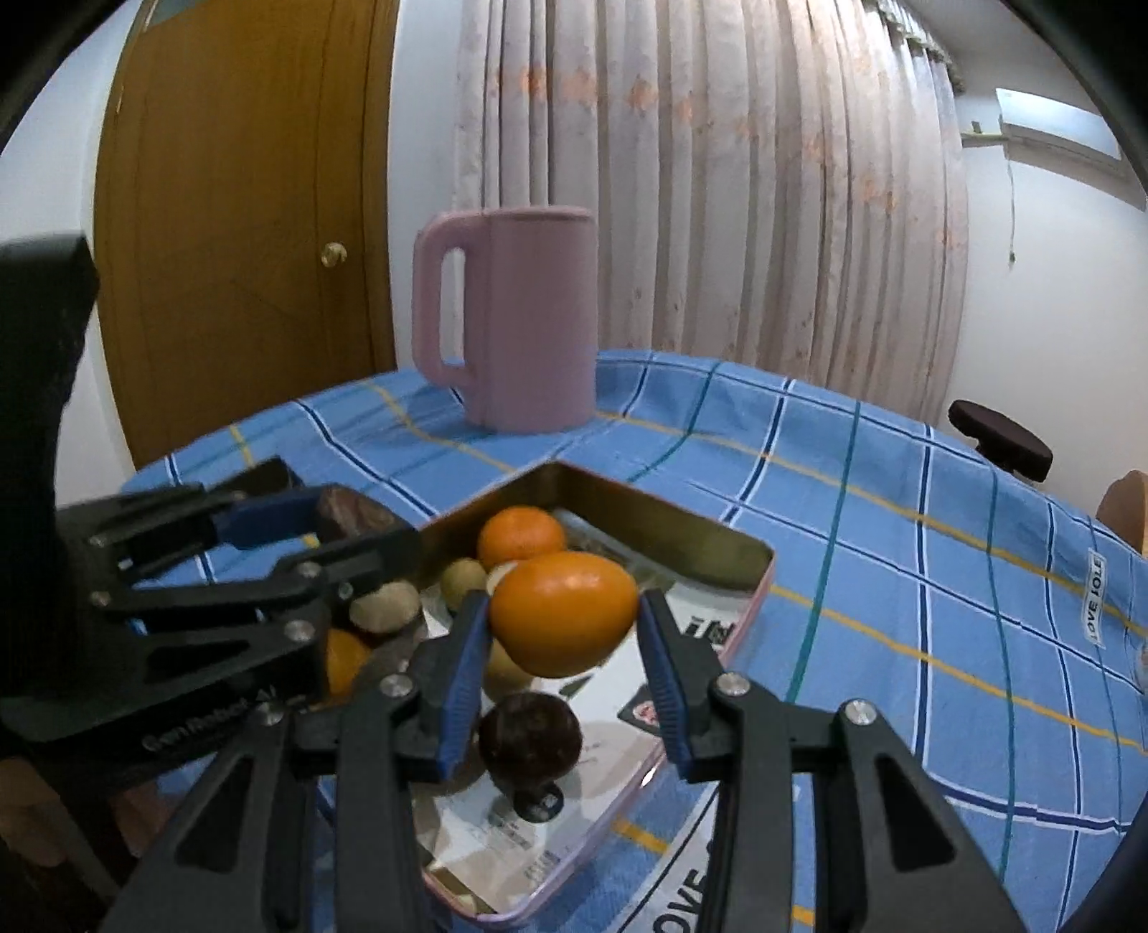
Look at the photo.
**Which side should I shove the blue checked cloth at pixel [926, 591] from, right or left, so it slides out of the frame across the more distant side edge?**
Right

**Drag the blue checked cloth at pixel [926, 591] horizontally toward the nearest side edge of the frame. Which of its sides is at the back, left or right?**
Left

